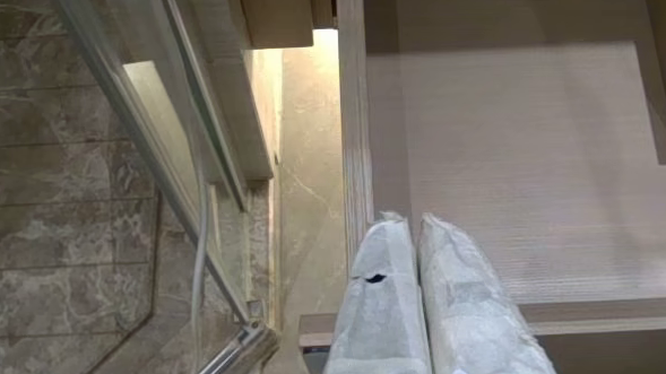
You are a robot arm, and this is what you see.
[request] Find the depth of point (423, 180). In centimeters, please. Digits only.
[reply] 58.8
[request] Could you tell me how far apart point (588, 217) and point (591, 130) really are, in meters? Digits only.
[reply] 0.078
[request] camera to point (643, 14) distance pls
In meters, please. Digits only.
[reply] 0.647
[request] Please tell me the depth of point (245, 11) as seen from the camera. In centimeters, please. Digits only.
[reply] 67.2
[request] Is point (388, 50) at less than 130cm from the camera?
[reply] Yes.
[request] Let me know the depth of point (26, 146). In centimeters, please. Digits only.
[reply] 89.5
